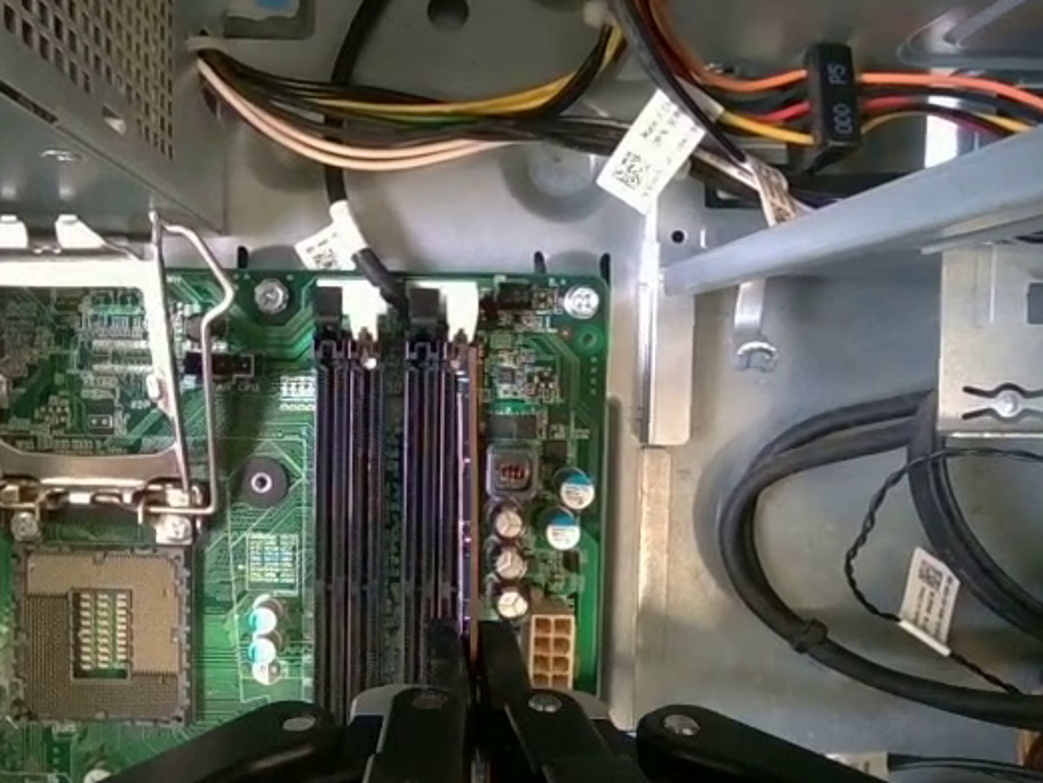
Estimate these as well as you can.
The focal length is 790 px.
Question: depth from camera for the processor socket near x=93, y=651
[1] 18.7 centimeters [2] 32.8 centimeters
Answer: 1

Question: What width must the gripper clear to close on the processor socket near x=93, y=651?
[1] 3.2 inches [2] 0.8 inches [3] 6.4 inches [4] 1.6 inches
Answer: 4

